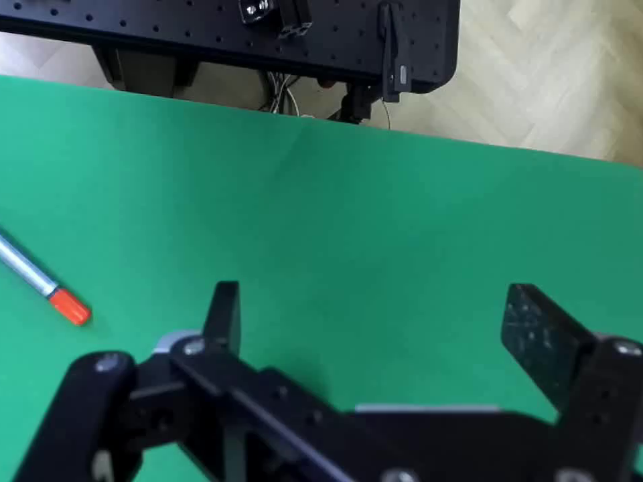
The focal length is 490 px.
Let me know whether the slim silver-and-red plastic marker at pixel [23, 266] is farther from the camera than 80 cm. No.
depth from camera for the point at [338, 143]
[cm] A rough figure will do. ~52 cm.
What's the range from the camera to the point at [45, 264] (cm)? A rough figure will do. ~43 cm.
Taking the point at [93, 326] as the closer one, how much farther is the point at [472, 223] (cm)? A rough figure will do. ~13 cm.
